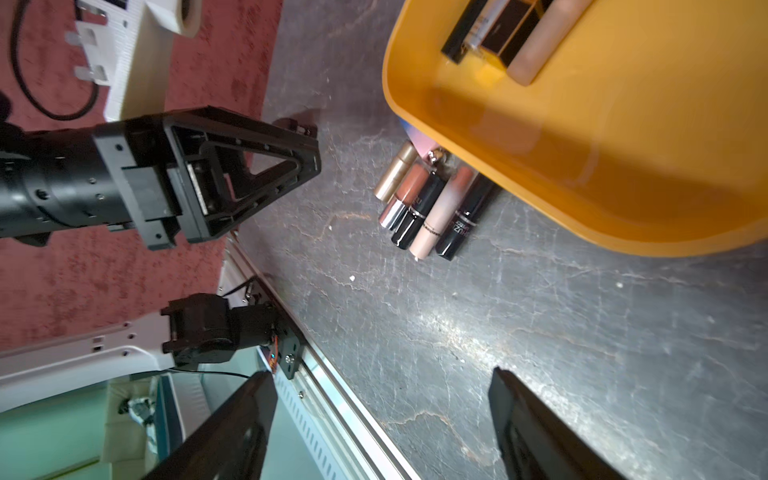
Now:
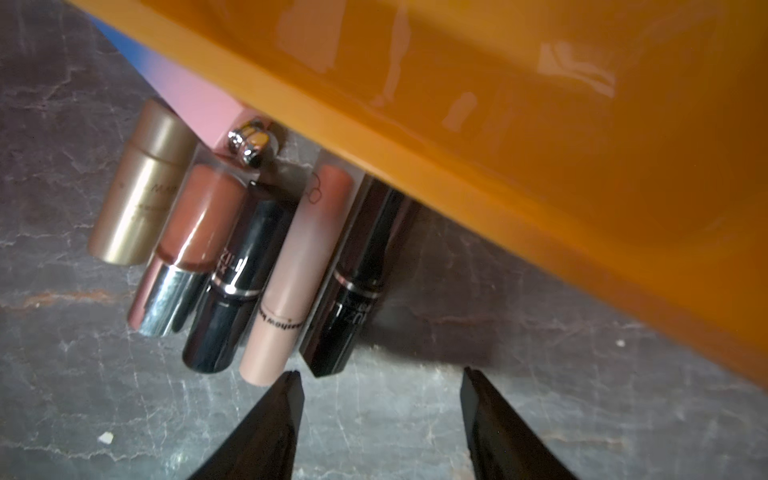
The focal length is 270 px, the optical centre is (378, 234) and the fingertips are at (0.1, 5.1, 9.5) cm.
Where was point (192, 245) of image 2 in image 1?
[407, 194]
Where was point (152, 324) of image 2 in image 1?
[386, 223]
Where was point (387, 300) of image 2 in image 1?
[479, 235]
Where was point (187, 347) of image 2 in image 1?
[393, 236]
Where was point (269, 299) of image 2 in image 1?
[429, 220]
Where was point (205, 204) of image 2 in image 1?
[415, 179]
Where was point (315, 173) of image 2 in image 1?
[457, 169]
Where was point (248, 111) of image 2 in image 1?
[437, 145]
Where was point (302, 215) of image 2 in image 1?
[448, 186]
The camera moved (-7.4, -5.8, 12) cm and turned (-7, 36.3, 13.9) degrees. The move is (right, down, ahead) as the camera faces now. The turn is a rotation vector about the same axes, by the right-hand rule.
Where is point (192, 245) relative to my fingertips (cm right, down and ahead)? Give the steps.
Same point in image 1: (407, 194)
Lens distortion: small, but non-square pixels can throw off triangulation
Estimated depth ≈ 10.3 cm
Right of the camera = (x - centre x) × depth / focal length = (192 - 378) × 10.3 / 270 = -7.1 cm
Down from the camera = (y - centre y) × depth / focal length = (245 - 234) × 10.3 / 270 = 0.4 cm
From the fingertips = (right, down, depth) - fingertips = (-7.1, 0.4, 10.3) - (0.1, 5.1, 9.5) = (-7.2, -4.7, 0.8) cm
Between the fingers? no
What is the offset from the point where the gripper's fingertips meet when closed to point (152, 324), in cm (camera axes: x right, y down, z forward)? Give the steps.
Same point in image 1: (386, 223)
Lens distortion: small
Corrected for the turn = (386, 223) rotated by (7, -36.3, -13.9) degrees = (183, 205)
Parallax in y = 205 - 324 = -119 px
Pixels from centre = 205 - 234 = -29 px
Depth = (focal length × move down - pixels from centre × move ahead) / parallax = (270 × (-5.8) - (-29) × 12) / (-119) = (-1566 - (-348)) / (-119) = -1218 / (-119) = 10.2 cm
Right of the camera ≈ -8.6 cm
Down from the camera ≈ 3.2 cm
From the fingertips = (right, down, depth) - fingertips = (-8.6, 3.2, 10.2) - (0.1, 5.1, 9.5) = (-8.7, -1.9, 0.7) cm
Between the fingers? no
